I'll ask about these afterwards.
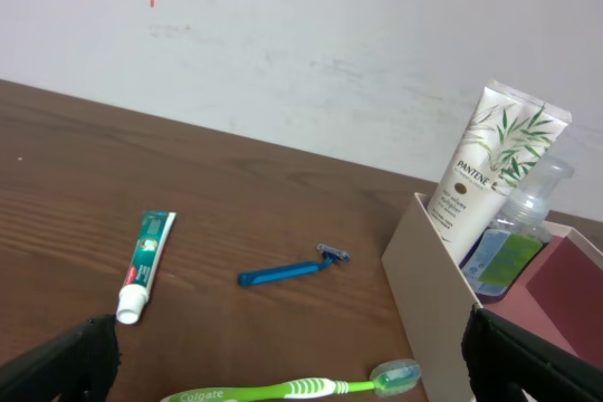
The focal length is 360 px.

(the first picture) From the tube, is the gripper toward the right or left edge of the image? Left
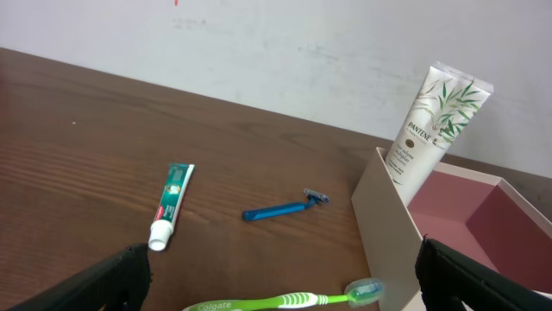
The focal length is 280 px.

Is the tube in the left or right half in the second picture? Right
